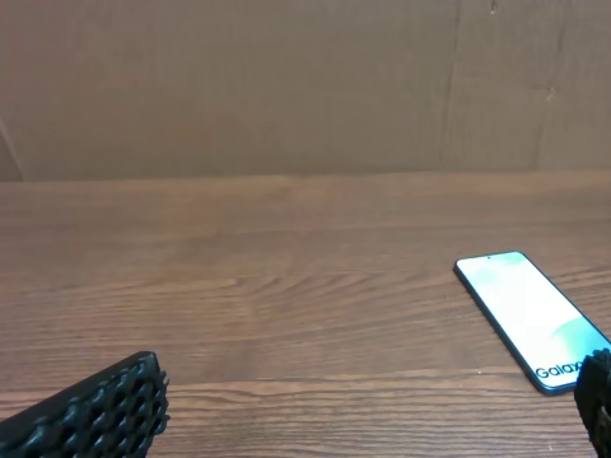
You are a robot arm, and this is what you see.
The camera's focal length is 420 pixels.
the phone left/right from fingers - Right: 5.7 in
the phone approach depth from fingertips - 7.1 in
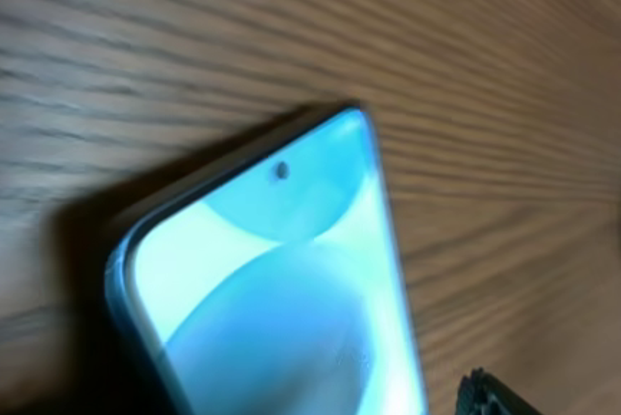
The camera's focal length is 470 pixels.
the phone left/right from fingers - Left: 0.4 in
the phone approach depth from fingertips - 0.3 in
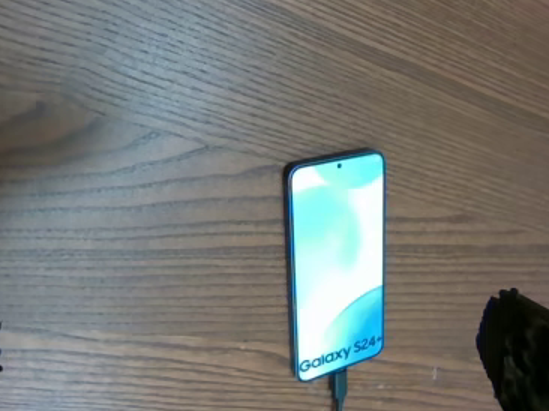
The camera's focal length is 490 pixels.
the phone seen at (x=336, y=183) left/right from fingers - Right: 2.8 in
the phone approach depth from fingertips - 8.0 in
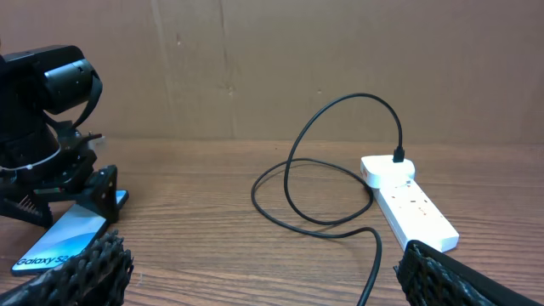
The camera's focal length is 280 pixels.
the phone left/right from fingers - Left: 10.3 in
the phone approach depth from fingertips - 8.9 in
